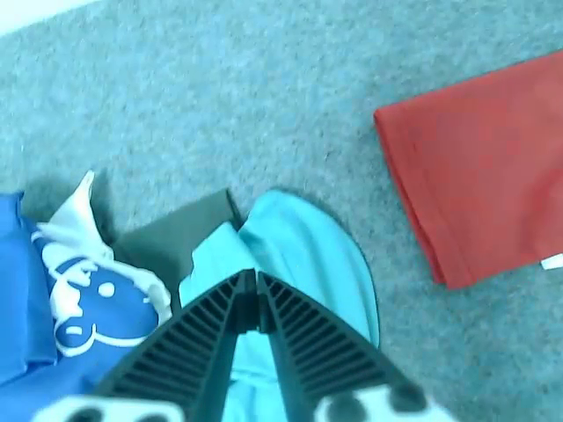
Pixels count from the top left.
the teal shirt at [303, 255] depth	0.279 m
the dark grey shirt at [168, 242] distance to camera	0.306 m
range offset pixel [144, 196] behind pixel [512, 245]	0.050 m
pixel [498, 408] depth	0.272 m
